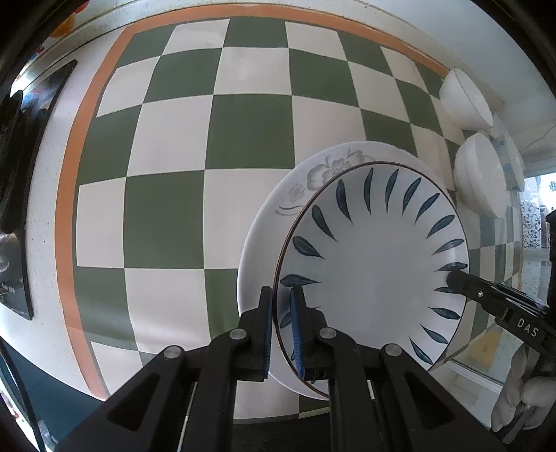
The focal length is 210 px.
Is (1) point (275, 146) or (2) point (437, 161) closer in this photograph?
(1) point (275, 146)

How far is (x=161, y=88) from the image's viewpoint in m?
0.151

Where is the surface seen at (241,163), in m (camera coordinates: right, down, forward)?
(-0.031, -0.058, 0.165)

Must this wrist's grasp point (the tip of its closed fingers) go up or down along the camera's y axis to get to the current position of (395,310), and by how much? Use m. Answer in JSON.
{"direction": "down", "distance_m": 0.030}

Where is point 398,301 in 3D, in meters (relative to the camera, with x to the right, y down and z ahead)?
(0.103, 0.057, 0.158)

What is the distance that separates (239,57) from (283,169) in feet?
0.470

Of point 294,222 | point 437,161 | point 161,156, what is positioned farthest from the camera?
point 437,161

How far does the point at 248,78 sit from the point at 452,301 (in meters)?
0.292

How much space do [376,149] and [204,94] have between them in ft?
0.526

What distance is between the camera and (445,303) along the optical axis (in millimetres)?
148

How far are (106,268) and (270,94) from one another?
220mm

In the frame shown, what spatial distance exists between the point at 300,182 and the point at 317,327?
8.6 cm

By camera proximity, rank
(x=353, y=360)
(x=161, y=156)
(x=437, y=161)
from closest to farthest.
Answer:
(x=353, y=360) < (x=161, y=156) < (x=437, y=161)

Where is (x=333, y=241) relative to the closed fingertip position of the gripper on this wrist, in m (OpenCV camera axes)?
(0.037, -0.031, 0.013)

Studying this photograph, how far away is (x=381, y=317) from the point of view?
0.505ft

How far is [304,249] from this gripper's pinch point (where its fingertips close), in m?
0.031

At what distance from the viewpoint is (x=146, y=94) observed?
0.149 meters

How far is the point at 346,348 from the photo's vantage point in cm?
6.5

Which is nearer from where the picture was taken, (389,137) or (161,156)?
(161,156)

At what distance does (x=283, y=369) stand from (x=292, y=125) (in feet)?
0.637

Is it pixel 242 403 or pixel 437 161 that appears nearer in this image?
pixel 242 403

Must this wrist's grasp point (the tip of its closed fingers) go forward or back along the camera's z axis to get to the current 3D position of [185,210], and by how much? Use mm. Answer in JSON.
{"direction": "forward", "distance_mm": 25}

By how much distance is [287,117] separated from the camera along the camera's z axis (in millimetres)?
173

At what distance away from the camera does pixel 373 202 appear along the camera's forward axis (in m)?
0.145

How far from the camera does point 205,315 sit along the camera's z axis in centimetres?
15.5

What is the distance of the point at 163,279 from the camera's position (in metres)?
0.150

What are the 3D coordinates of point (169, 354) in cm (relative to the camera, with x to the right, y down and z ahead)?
(-4.0, 4.3, 6.0)
